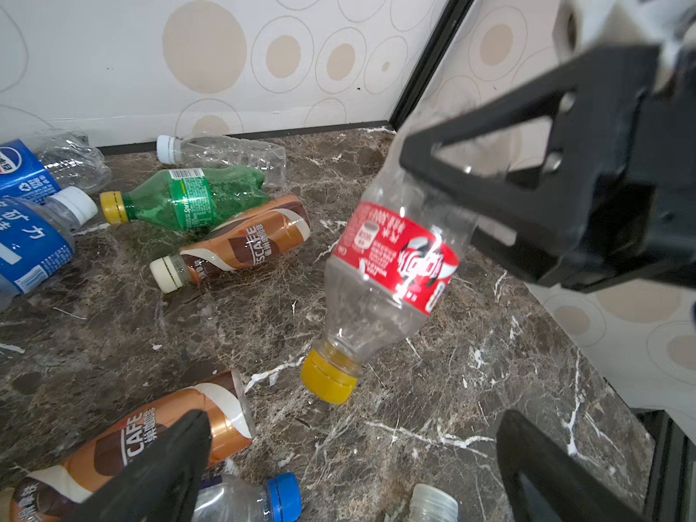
which one closer to camera, the red-label bottle near (394, 258) or point (423, 350)?
red-label bottle near (394, 258)
what is distance of point (38, 61) to the camera
In m, please. Just the number.
0.304
Depth reading at point (438, 46) (m)? Just the number.
0.572
Camera distance of point (609, 175) (m)? Just the number.
0.091
